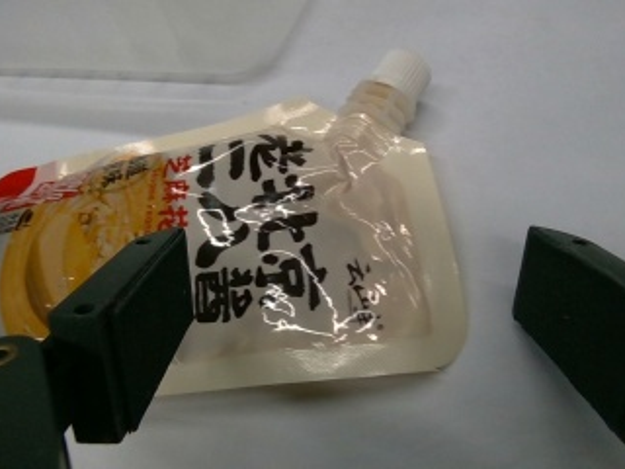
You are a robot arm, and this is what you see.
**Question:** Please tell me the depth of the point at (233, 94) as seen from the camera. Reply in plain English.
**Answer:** The point at (233, 94) has a depth from the camera of 17 centimetres.

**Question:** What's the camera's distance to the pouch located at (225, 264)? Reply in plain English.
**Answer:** The estimated depth of the pouch located at (225, 264) from the camera is 11 centimetres.

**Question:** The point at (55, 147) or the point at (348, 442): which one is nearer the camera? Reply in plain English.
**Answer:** In the depth comparison of the point at (55, 147) and the point at (348, 442), the closer one is the point at (348, 442).

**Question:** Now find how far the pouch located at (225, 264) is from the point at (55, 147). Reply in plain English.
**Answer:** The pouch located at (225, 264) lies at a distance from the point at (55, 147) of about 13 centimetres.

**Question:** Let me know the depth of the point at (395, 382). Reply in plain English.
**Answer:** The depth at the point at (395, 382) is 10 centimetres.

